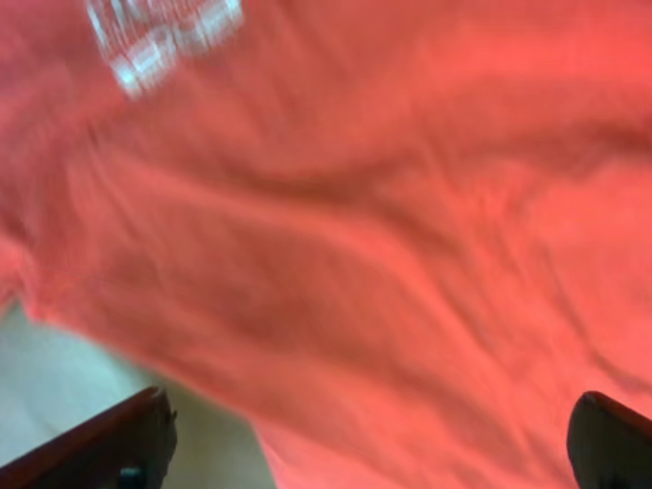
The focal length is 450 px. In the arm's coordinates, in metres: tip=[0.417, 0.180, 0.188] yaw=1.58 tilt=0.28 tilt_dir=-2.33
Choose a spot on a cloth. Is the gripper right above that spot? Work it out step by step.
Cloth: pixel (420, 215)
Spot straight below the gripper: (437, 232)
Gap right in the image ≈ -0.011 m
Gap up in the image ≈ 0.011 m
Image right, in the arm's axes = (cos(yaw), sin(yaw)) = (cos(1.58), sin(1.58)) = (-0.009, 1.000)
Image up, in the arm's axes = (-sin(yaw), cos(yaw)) = (-1.000, -0.009)
Move = gap right * image right + gap up * image up = -0.011 * (-0.009, 1.000) + 0.011 * (-1.000, -0.009) = (-0.011, -0.011) m
Target = tip + move = (0.417, 0.180) + (-0.011, -0.011) = (0.406, 0.169) m
Distance to move = sqrt((-0.011)^2 + (-0.011)^2) = 0.016 m
Lined up (within 0.02 m)? 0.016 < 0.02, so yes
